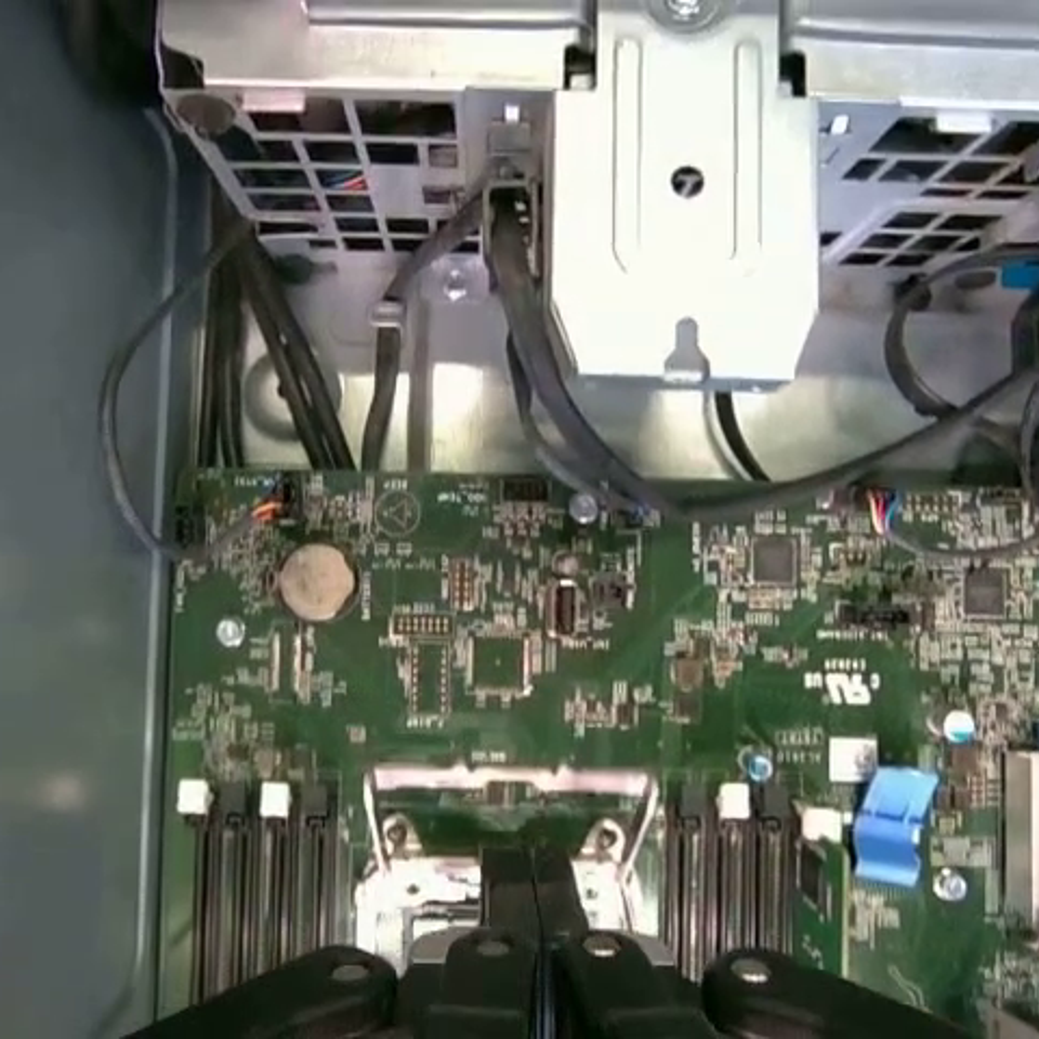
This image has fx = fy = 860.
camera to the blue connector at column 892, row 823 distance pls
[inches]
about 8.9 in
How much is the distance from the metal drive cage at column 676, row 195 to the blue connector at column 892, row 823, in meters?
about 0.172 m
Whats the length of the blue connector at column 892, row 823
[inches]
about 1.2 in
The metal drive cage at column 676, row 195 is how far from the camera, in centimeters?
about 15.3 cm
